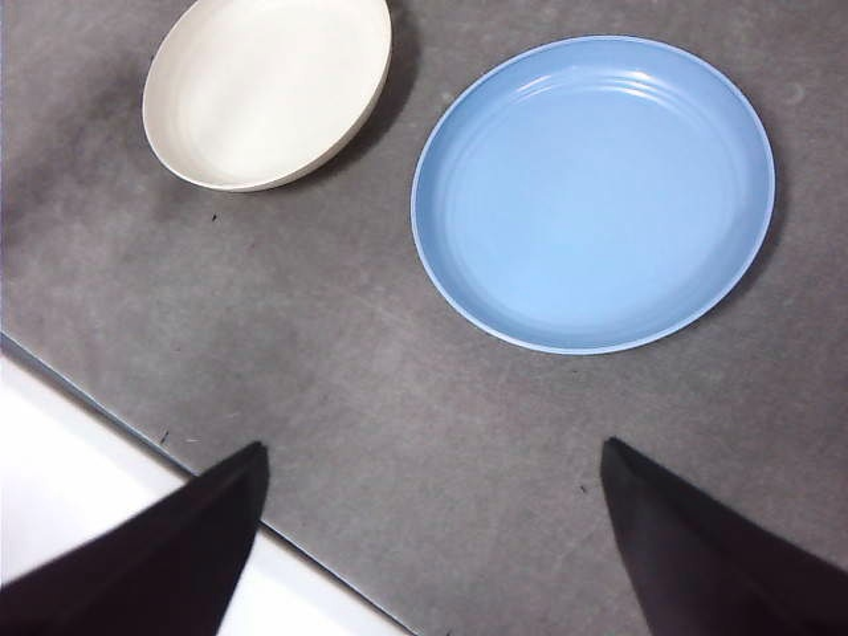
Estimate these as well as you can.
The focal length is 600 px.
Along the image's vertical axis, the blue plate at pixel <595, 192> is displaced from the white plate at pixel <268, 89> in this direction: down.
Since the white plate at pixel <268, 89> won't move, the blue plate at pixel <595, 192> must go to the left in the image to meet it.
